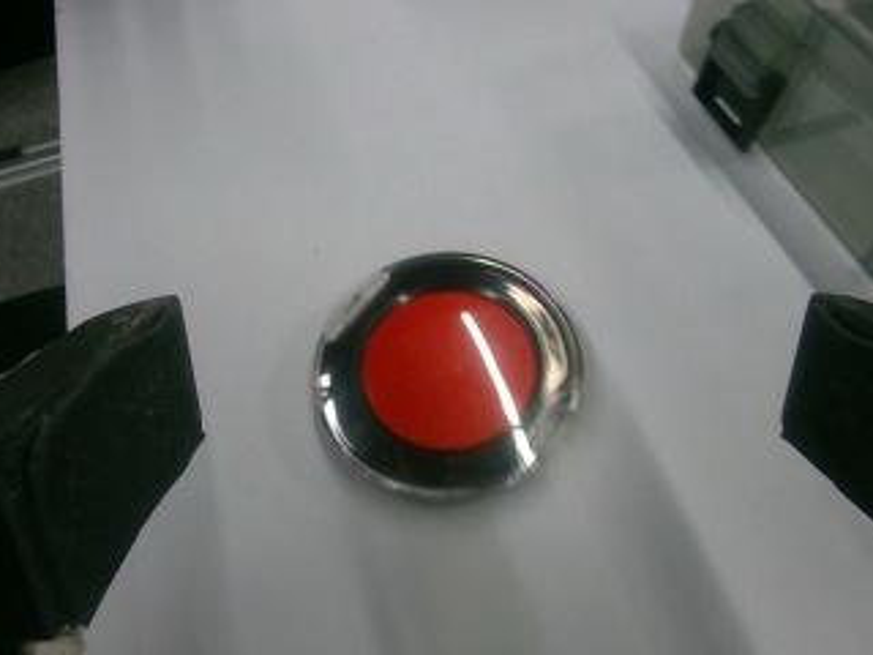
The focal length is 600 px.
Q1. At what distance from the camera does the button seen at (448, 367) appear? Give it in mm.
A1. 138 millimeters

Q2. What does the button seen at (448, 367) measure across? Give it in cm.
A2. 6.1 centimeters

